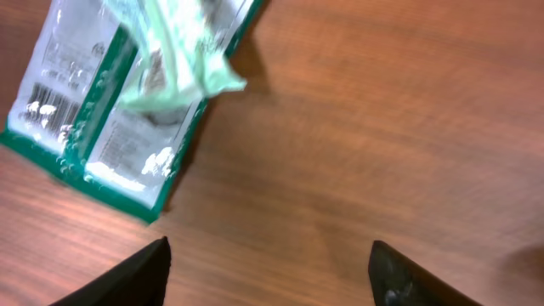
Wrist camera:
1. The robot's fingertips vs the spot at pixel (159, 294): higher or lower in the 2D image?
The robot's fingertips are higher in the 2D image.
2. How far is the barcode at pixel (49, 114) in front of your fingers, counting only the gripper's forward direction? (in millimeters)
About 125 mm.
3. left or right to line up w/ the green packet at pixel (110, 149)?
Should be left.
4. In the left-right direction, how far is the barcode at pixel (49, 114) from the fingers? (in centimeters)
About 16.5 cm to the left, I think.
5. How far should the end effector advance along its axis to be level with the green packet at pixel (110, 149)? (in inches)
Approx. 4.5 in.
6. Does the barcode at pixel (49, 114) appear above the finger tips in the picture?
Yes.
